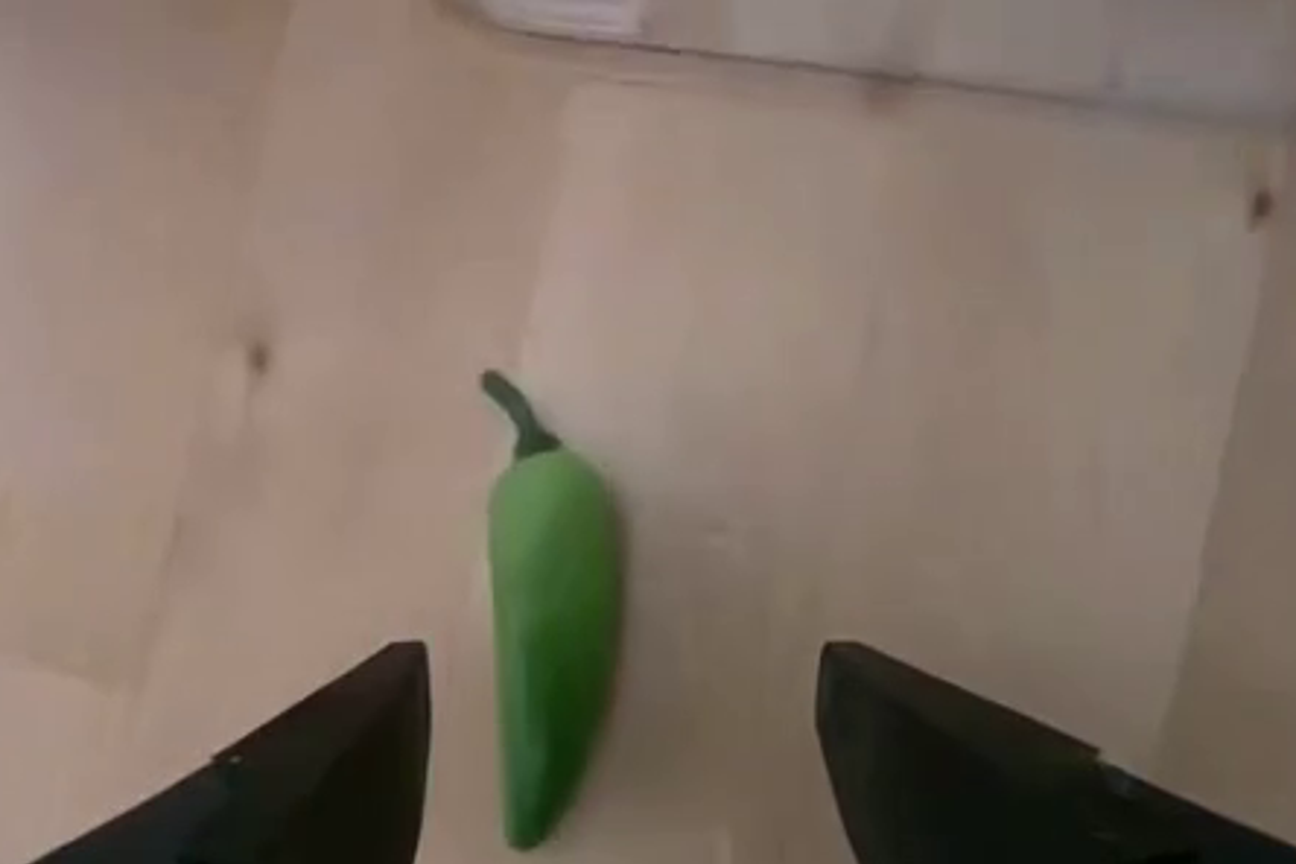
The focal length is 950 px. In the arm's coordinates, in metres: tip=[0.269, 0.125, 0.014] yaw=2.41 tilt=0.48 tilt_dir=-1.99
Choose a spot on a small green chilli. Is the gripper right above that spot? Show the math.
Small green chilli: at (553, 608)
Spot straight below the gripper: (648, 689)
Gap right in the picture ≈ -0.012 m
Gap up in the picture ≈ 0.011 m
Picture right, in the arm's axes = (cos(yaw), sin(yaw)) = (cos(2.41), sin(2.41)) = (-0.744, 0.668)
Picture up, in the arm's axes = (-sin(yaw), cos(yaw)) = (-0.668, -0.744)
Move = gap right · picture right + gap up · picture up = -0.012 · (-0.744, 0.668) + 0.011 · (-0.668, -0.744) = (0.002, -0.016) m
New position = tip + move = (0.269, 0.125) + (0.002, -0.016) = (0.271, 0.109) m
Length of the move = √(0.002² + (-0.016)²) = 0.016 m
Lined up (within 0.02 m)? 0.016 < 0.02, so yes
